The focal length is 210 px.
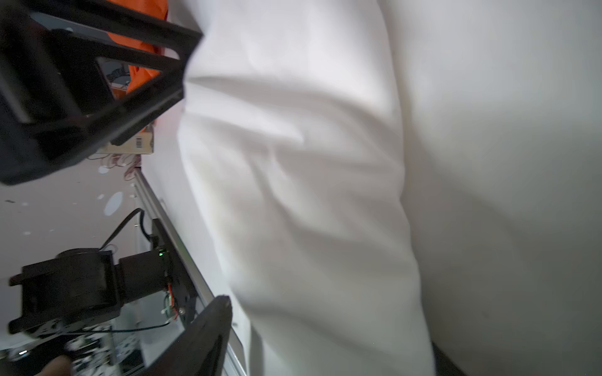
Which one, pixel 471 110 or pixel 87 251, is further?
pixel 87 251

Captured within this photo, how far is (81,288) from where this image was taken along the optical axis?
0.256 m

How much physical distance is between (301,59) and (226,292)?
22.9 centimetres

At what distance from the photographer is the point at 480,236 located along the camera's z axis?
0.076m

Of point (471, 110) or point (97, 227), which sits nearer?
point (471, 110)

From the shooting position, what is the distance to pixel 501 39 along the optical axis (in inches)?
2.52

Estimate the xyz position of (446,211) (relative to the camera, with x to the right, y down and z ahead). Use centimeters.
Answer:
(5.7, 0.9, 8.2)

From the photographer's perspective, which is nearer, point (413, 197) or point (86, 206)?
point (413, 197)

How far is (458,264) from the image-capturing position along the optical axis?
0.081 m

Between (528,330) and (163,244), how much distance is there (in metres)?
0.392

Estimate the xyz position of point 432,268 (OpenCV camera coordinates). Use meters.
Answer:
(0.055, 0.032, 0.088)

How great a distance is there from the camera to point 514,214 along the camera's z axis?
69mm

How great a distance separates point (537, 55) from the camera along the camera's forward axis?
6.0cm

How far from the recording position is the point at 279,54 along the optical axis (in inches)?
2.75

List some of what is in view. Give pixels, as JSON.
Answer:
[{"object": "cloth", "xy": [309, 195]}]

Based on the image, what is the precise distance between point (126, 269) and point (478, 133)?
401mm

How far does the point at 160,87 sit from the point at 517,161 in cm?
14.0

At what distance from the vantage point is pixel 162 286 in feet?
1.057
